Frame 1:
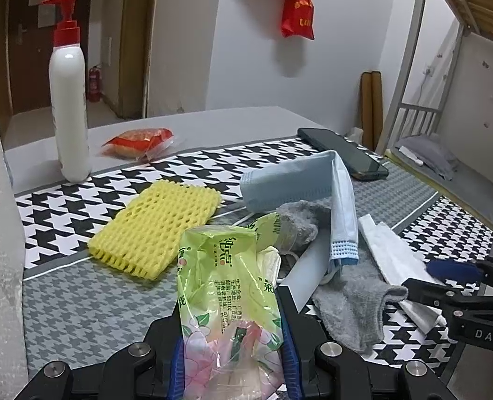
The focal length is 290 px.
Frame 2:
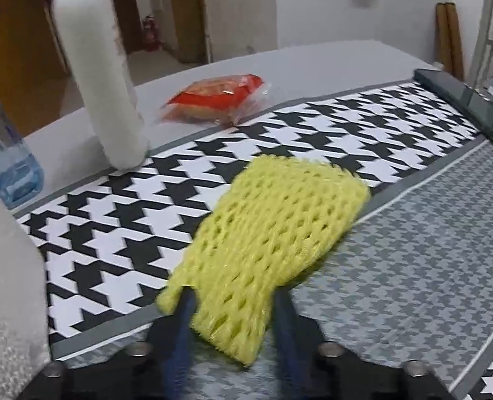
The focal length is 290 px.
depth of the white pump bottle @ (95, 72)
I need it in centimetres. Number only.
14.2
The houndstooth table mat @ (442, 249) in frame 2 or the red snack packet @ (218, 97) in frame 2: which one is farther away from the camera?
red snack packet
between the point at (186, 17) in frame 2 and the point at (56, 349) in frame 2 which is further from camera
point at (186, 17) in frame 2
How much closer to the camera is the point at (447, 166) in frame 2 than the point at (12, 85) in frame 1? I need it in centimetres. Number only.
220.3
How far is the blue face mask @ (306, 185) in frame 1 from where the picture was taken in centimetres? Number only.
23.8
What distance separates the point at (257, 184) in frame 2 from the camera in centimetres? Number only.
15.6
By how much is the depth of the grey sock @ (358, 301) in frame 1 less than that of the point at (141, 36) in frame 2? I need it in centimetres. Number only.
281.0
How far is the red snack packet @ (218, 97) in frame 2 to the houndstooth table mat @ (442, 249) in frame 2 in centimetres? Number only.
19.3
